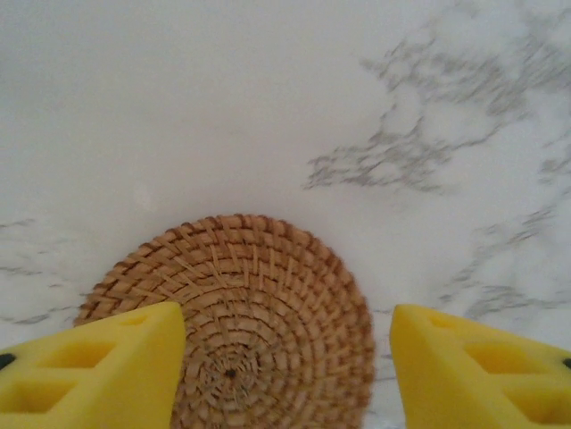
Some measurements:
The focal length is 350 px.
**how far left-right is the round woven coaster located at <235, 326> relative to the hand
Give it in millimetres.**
Measured left/right from the fingertips, the round woven coaster located at <235, 326> sits 18 mm left.

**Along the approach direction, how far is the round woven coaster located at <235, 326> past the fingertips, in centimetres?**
The along-axis distance from the fingertips to the round woven coaster located at <235, 326> works out to 1.7 cm.

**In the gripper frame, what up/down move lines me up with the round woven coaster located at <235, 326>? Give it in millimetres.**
The gripper's vertical error to the round woven coaster located at <235, 326>, expressed in its own frame, is 21 mm down.

